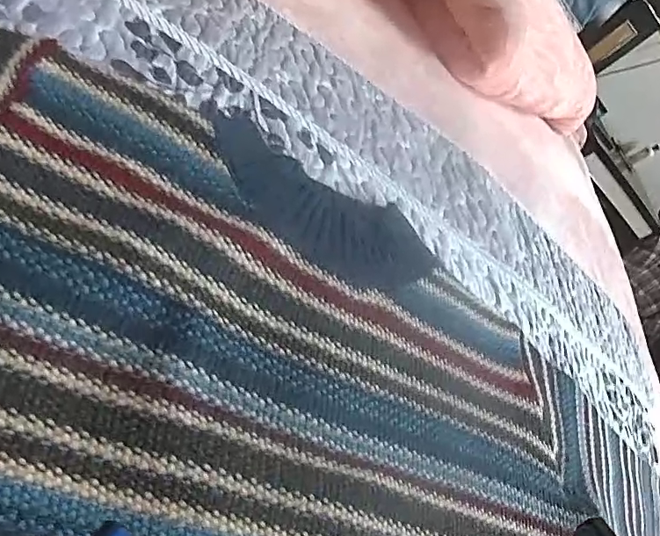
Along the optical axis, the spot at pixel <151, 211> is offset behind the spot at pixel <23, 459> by 9.9 cm.
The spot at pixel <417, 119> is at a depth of 59.2 cm.
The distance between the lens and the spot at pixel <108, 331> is 21.6 cm.
